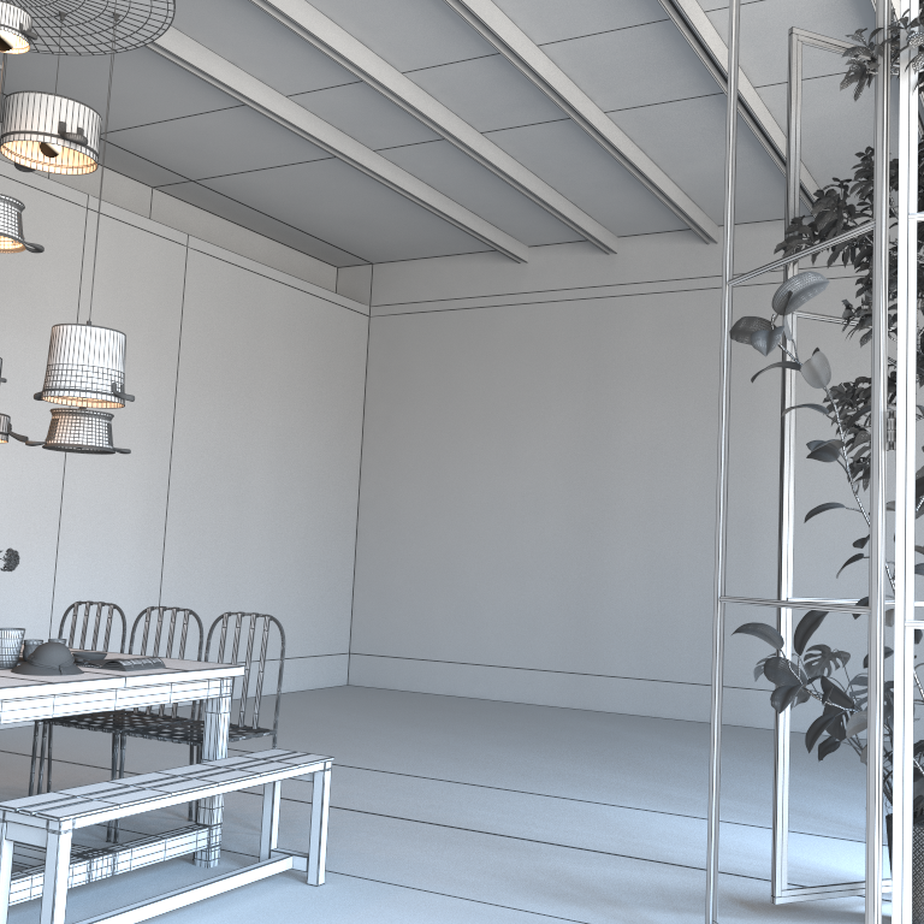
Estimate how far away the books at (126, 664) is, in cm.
413.6
